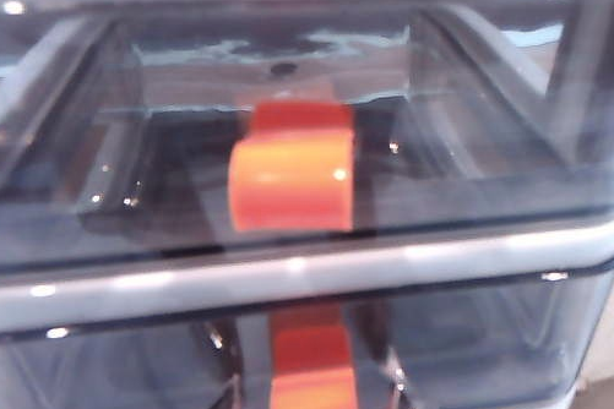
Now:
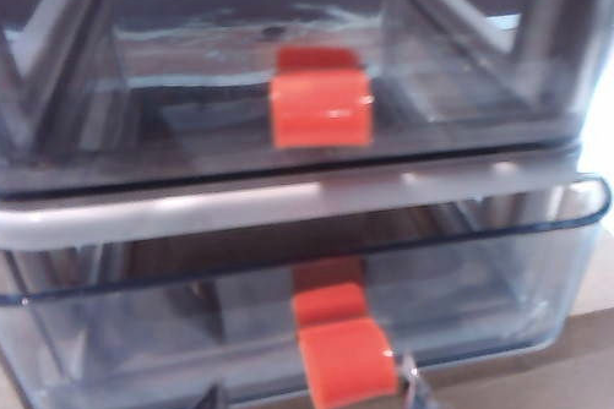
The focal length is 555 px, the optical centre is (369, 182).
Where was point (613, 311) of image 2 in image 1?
out of view
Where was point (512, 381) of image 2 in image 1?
out of view
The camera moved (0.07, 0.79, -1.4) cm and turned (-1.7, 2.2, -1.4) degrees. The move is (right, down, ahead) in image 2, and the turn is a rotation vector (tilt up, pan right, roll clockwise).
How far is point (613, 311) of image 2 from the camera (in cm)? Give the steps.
Match in image 1: out of view, so can't triangulate
Estimated depth ≈ 16.6 cm
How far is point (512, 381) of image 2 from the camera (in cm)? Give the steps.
Match in image 1: out of view, so can't triangulate
Estimated depth ≈ 17.0 cm
